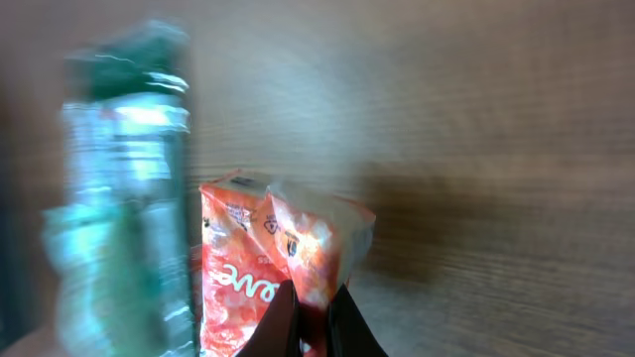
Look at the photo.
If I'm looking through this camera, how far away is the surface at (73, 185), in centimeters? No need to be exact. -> 32
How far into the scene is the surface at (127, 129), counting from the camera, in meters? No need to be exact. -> 0.23
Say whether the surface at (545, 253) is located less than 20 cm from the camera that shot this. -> Yep.
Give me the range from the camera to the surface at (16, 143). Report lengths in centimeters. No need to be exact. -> 40
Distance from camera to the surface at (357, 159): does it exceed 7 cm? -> Yep.
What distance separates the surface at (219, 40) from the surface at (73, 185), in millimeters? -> 250
